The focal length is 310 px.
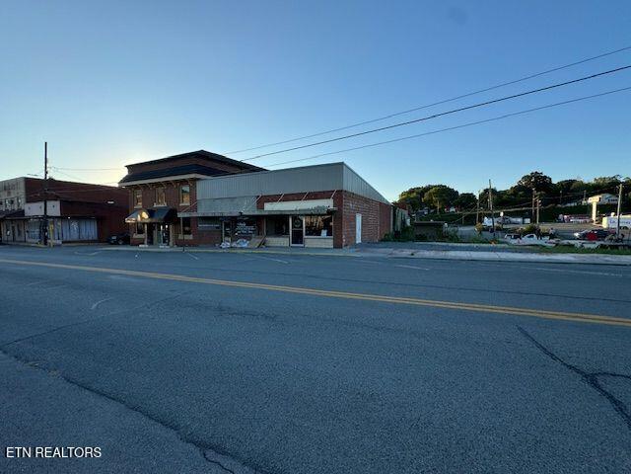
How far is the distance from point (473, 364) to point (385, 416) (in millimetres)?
1565

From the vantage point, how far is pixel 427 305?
20.8 ft

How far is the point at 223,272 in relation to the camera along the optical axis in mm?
11773

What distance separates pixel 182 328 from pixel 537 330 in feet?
18.5

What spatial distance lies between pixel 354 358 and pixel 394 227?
124 feet

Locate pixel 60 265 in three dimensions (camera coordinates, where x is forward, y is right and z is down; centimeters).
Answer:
(1462, -1203, 133)

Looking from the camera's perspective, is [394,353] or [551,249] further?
[551,249]

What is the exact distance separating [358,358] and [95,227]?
158ft

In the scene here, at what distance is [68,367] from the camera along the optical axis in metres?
3.83

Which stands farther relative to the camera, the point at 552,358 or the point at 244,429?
the point at 552,358

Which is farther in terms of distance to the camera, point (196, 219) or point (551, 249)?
point (196, 219)

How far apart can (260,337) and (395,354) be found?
6.55ft

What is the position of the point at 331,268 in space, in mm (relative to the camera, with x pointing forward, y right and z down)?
(12766, 671, 1281)

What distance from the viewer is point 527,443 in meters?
2.32

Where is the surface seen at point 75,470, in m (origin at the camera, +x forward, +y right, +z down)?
(2.21, -1.71, 1.66)

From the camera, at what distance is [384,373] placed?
3479mm

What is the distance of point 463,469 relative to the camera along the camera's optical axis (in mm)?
2086

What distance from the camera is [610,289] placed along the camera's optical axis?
7820mm

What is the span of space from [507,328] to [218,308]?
523cm

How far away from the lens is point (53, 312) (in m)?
6.41

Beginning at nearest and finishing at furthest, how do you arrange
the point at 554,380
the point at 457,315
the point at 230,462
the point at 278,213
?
the point at 230,462 < the point at 554,380 < the point at 457,315 < the point at 278,213

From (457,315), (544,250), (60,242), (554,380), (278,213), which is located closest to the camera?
(554,380)

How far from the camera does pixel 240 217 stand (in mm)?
25984
